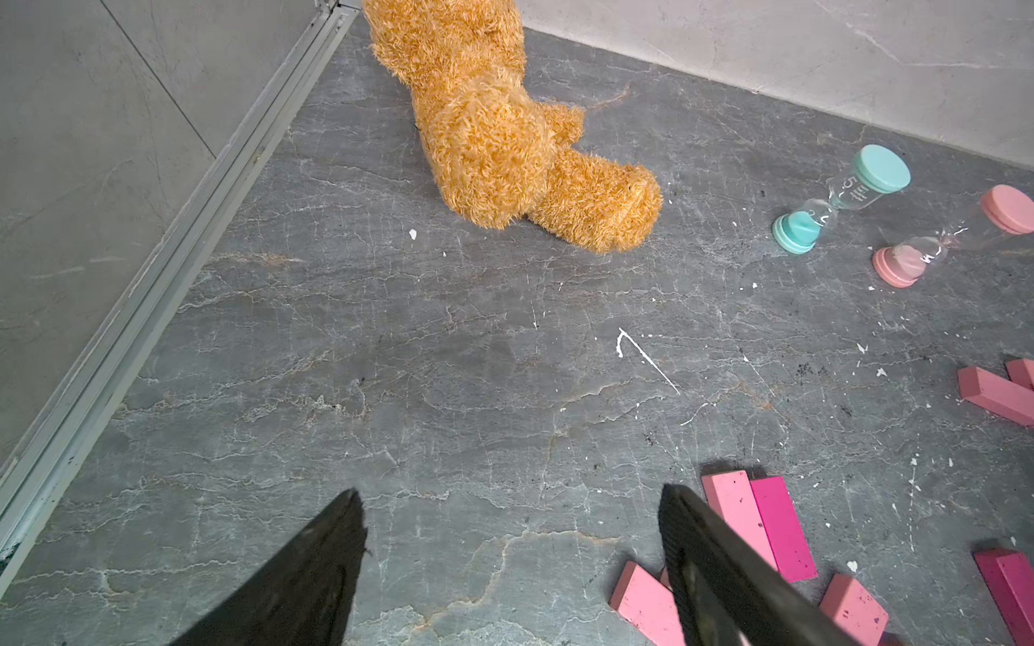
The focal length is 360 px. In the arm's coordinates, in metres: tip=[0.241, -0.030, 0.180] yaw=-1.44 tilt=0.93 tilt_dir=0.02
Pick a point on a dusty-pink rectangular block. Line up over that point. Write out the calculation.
Dusty-pink rectangular block: pixel (641, 599)
Going straight down, the gripper lands at: (482, 505)
Offset right in the image ≈ 0.101 m
Offset up in the image ≈ -0.051 m
Image right, in the arm's axes = (cos(yaw), sin(yaw)) = (cos(-1.44), sin(-1.44)) = (0.130, -0.991)
Image up, in the arm's axes = (-sin(yaw), cos(yaw)) = (0.991, 0.130)
Move = offset right * image right + offset up * image up = 0.101 * (0.130, -0.991) + (-0.051) * (0.991, 0.130) = (-0.037, -0.107) m
New position = tip + move = (0.241, -0.030) + (-0.037, -0.107) = (0.204, -0.137) m
Length of the move = sqrt((-0.037)^2 + (-0.107)^2) = 0.113 m
Lined up before moving (within 0.02 m)? 0.113 >= 0.02, so no
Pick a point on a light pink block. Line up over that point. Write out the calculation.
Light pink block: pixel (727, 487)
Going straight down, the gripper lands at: (482, 505)
Offset right in the image ≈ 0.175 m
Offset up in the image ≈ 0.009 m
Image right, in the arm's axes = (cos(yaw), sin(yaw)) = (cos(-1.44), sin(-1.44)) = (0.130, -0.991)
Image up, in the arm's axes = (-sin(yaw), cos(yaw)) = (0.991, 0.130)
Move = offset right * image right + offset up * image up = 0.175 * (0.130, -0.991) + 0.009 * (0.991, 0.130) = (0.032, -0.172) m
New position = tip + move = (0.241, -0.030) + (0.032, -0.172) = (0.273, -0.202) m
Length of the move = sqrt(0.032^2 + (-0.172)^2) = 0.175 m
Lined up before moving (within 0.02 m)? 0.175 >= 0.02, so no
